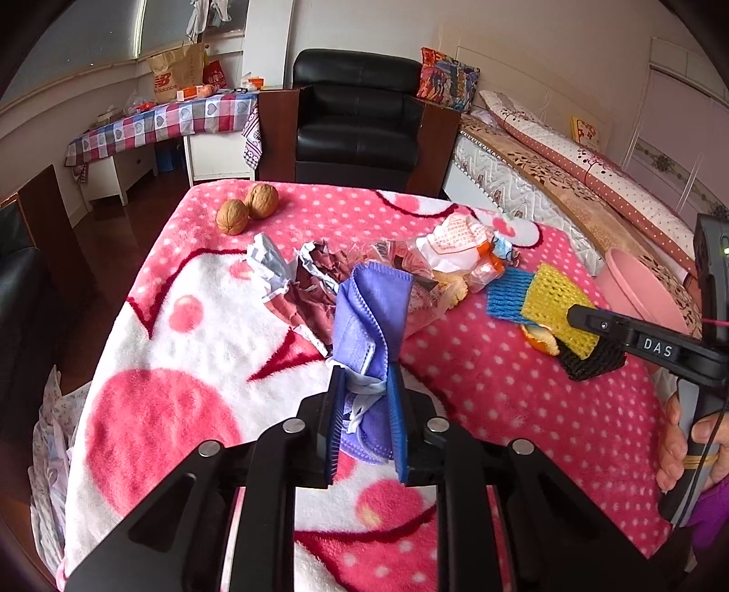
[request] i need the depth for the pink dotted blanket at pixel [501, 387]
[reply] 17.3 centimeters.
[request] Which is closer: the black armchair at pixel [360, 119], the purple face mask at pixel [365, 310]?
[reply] The purple face mask.
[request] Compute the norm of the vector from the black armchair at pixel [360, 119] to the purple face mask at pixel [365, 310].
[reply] 151.9 centimeters.
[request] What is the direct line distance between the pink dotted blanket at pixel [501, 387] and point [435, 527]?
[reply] 10.5 centimeters.
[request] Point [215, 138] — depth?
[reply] 103.3 centimeters.
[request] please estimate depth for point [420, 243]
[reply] 20.7 centimeters.
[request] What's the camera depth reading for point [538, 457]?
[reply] 5.5 centimeters.
